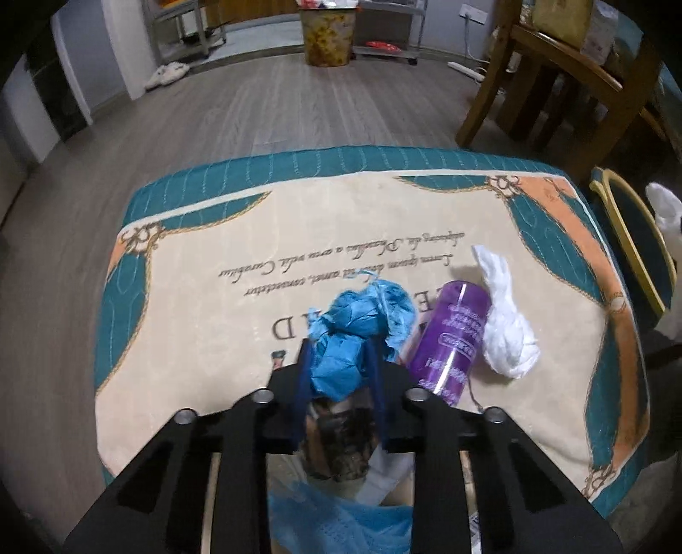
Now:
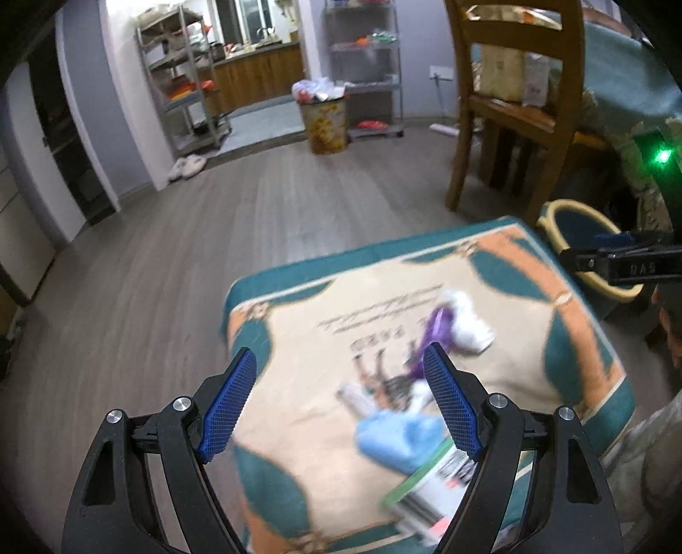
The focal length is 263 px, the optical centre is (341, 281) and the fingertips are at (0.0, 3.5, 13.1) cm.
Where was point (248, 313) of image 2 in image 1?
[130, 242]
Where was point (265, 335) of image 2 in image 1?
[140, 283]
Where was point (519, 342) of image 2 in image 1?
[565, 364]
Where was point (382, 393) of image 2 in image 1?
[317, 440]
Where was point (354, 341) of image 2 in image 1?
[283, 316]
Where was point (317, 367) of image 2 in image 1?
[205, 359]
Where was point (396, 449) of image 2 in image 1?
out of view
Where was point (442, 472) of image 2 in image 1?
out of view
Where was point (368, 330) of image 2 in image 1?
[314, 297]
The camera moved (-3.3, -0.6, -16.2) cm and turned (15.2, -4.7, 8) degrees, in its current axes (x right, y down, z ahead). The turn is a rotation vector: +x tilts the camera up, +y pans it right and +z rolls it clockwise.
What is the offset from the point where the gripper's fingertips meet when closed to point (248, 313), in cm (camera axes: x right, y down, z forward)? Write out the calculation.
Same point in image 1: (130, 242)
Lens distortion: too large to triangulate
Depth ≈ 33.8 cm
Right of the camera ≈ -12.7 cm
Down from the camera ≈ 4.4 cm
Offset = (right, down, depth) − fingertips = (-12.7, 4.4, 33.8) − (0.0, 3.5, 13.1) = (-12.7, 0.9, 20.7) cm
Between the fingers? no
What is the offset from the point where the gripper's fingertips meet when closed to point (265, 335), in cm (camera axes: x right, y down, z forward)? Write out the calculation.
Same point in image 1: (140, 283)
Lens distortion: too large to triangulate
Depth ≈ 31.5 cm
Right of the camera ≈ -9.6 cm
Down from the camera ≈ 6.8 cm
Offset = (right, down, depth) − fingertips = (-9.6, 6.8, 31.5) − (0.0, 3.5, 13.1) = (-9.6, 3.3, 18.4) cm
Between the fingers? no
